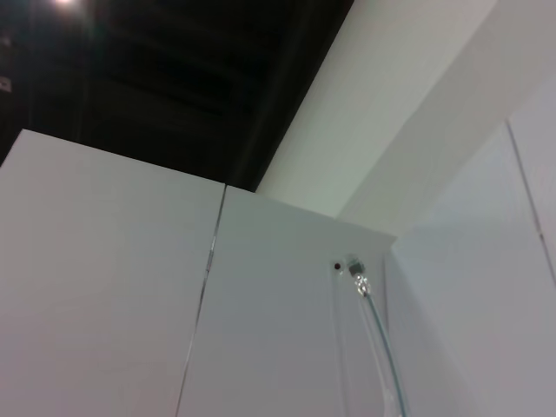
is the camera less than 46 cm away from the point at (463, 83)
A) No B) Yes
A
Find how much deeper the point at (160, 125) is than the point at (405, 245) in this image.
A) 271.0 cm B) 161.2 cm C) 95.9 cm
A
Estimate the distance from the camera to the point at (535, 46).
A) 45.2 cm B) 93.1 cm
B
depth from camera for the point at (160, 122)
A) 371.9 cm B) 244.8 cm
A
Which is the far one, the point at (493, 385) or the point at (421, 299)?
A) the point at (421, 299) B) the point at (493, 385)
A
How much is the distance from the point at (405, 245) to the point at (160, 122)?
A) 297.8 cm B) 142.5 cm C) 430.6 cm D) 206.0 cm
A
